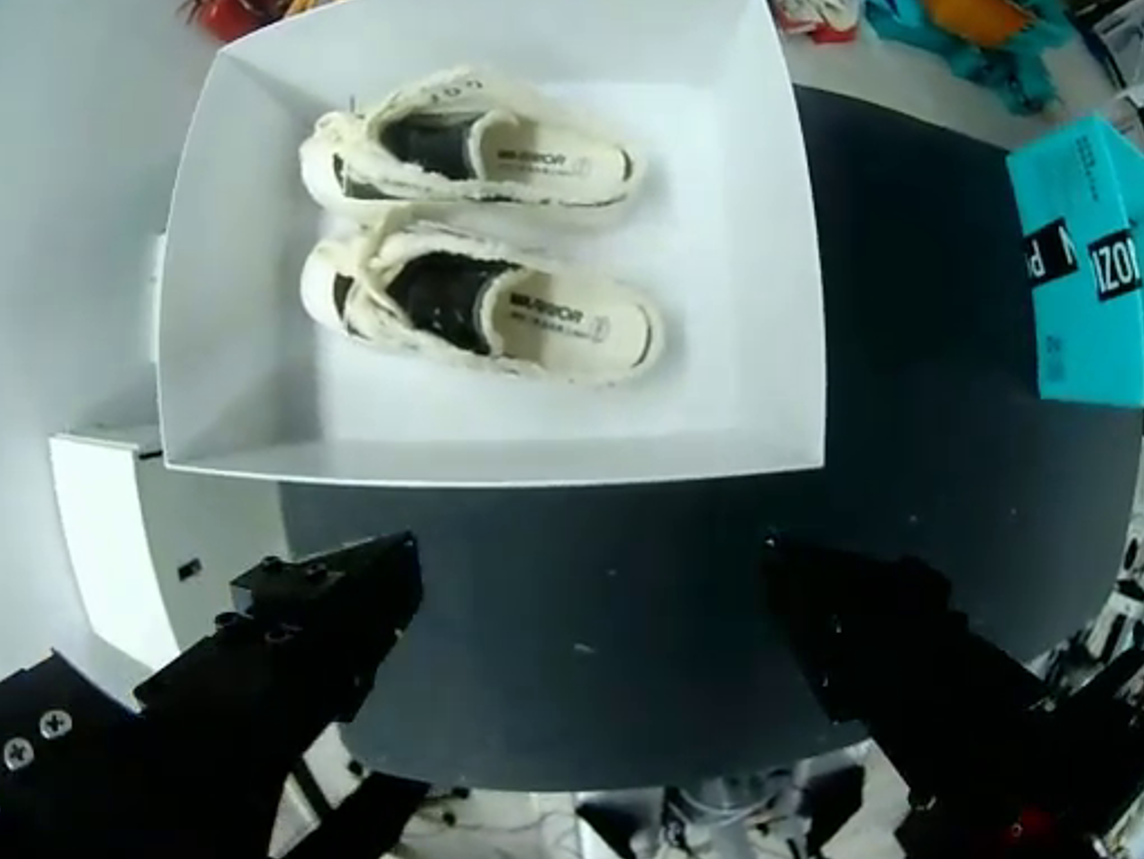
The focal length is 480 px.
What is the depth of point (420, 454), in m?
0.281
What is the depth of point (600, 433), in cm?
34.0
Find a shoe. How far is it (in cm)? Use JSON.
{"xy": [427, 290], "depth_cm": 27.6}
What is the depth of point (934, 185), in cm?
34.5
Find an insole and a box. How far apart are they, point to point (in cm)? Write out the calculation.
Insole: at (570, 324), depth ≈ 31.5 cm
Box: at (272, 395), depth ≈ 32.0 cm
Offset across the image ≈ 24.6 cm
Depth offset = 32.0 − 31.5 = 0.5 cm
Total distance = √(offset across the image² + depth offset²) = √(24.6² + 0.5²) = 24.6 cm
